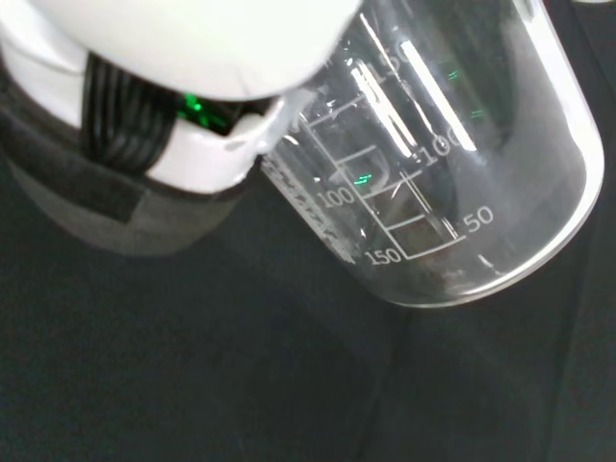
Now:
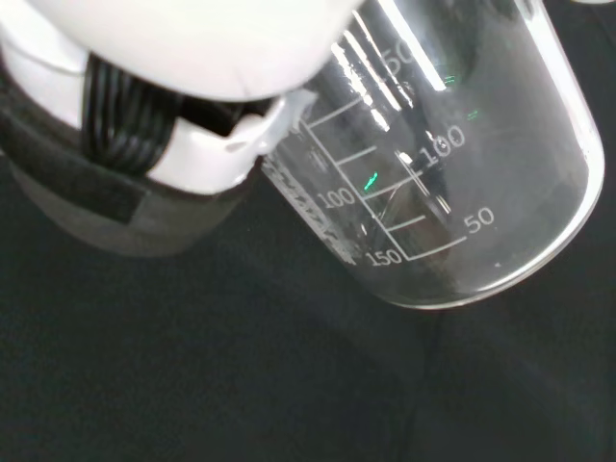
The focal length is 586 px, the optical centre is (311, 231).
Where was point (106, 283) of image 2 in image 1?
[87, 251]
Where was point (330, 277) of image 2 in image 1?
[309, 253]
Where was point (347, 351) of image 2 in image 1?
[321, 326]
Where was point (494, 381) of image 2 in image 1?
[453, 357]
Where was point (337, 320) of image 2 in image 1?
[313, 294]
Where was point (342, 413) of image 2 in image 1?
[311, 385]
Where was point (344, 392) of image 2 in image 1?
[314, 365]
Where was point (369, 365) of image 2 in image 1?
[340, 339]
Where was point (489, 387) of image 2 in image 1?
[449, 362]
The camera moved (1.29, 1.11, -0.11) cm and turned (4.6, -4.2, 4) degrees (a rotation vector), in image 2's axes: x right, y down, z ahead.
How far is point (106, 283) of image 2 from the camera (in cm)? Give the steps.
Same point in image 1: (87, 251)
Lens distortion: small
With the camera's turn undone = (87, 251) rotated by (-4.6, 4.2, -4) degrees = (137, 311)
Shift in x = 137 - 106 = 31 px
Pixels from centre = 137 - 311 = -174 px
Depth = (focal length * move right - pixels from centre * move ahead) / shift = (586 * 1.29 - (-174) * (-0.11)) / 31 = (755.94 - 19.14) / 31 = 736.8 / 31 = 23.8 cm
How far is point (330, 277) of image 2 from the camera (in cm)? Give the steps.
Same point in image 1: (309, 253)
Lens distortion: small
With the camera's turn undone = (309, 253) rotated by (-4.6, 4.2, -4) degrees = (355, 299)
Shift in x = 355 - 330 = 25 px
Pixels from centre = 355 - 311 = 44 px
Depth = (focal length * move right - pixels from centre * move ahead) / shift = (586 * 1.29 - 44 * (-0.11)) / 25 = (755.94 - (-4.84)) / 25 = 760.78 / 25 = 30.4 cm
